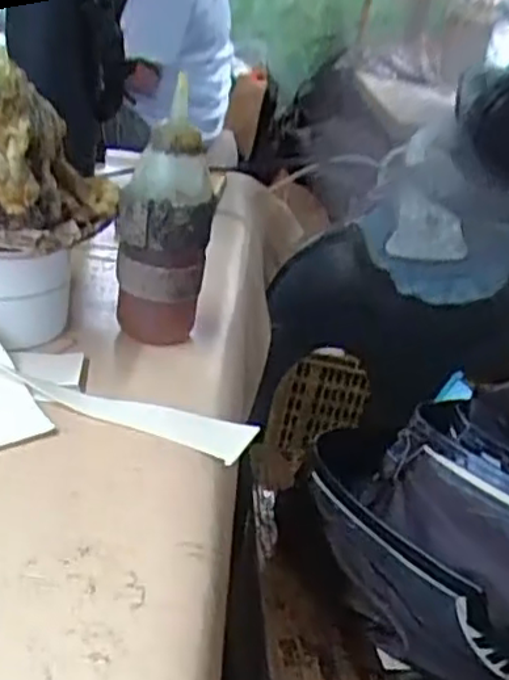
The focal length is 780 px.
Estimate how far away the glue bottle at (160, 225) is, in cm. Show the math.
Edge pixels: (184, 74), (136, 340)
True size ≈ 15.6 cm
Size in the image = √((184 - 136)² + (340 - 74)²) = 270 px
Distance = focal length · true size / size in the image = 780 · 15.6 / 270 = 45.1 cm
